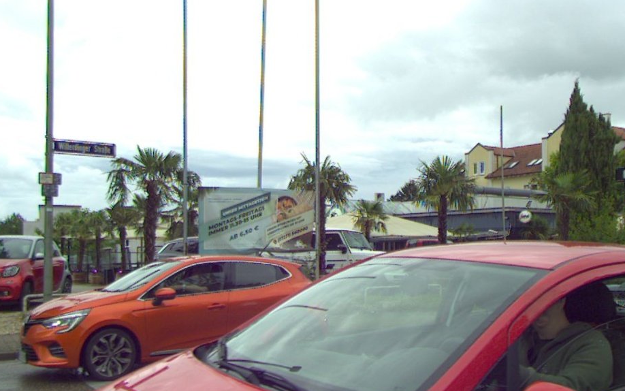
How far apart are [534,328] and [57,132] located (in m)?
10.9

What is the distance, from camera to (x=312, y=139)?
1596 centimetres

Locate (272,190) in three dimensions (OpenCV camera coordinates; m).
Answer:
(-0.91, -0.11, 15.33)

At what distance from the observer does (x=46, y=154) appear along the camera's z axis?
11.9m

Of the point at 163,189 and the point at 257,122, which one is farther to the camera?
the point at 257,122

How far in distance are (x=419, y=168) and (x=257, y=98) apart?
19.0 feet

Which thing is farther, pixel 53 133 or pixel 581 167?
pixel 581 167

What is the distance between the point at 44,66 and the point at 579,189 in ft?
52.4

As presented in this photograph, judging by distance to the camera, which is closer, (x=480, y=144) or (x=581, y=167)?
(x=581, y=167)

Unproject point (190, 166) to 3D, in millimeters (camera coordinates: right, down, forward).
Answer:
(-2643, -588, 14611)

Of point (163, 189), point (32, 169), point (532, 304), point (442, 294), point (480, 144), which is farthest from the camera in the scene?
point (480, 144)

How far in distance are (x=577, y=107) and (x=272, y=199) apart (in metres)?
15.1

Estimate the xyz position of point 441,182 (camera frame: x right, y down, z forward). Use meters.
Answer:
(3.60, -0.35, 18.81)

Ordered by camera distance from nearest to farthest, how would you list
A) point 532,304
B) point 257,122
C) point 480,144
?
point 532,304 → point 257,122 → point 480,144

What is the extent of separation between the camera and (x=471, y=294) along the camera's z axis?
3891 mm

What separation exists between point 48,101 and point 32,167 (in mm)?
1246

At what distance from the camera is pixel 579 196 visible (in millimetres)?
21255

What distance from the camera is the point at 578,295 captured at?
9.52 ft

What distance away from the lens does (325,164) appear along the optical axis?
16.6m

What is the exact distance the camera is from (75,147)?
1221cm

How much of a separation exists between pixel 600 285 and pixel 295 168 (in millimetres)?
14587

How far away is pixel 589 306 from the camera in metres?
2.90

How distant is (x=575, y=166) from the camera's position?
2144 centimetres
